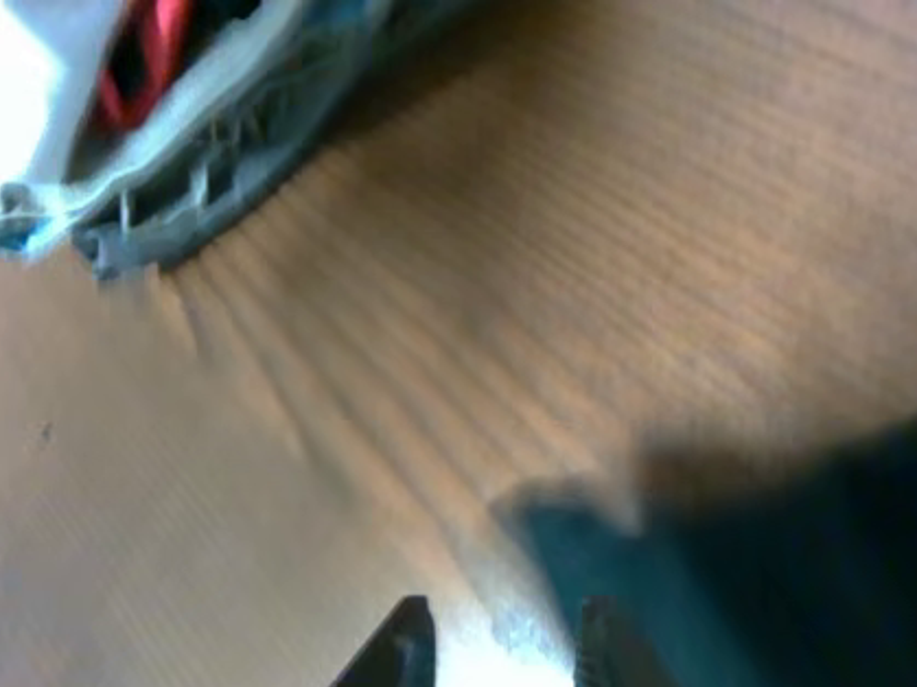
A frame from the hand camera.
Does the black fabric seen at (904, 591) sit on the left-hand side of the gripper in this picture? no
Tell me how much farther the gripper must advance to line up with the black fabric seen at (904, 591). 5.8 centimetres
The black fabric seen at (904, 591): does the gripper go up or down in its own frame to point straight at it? down
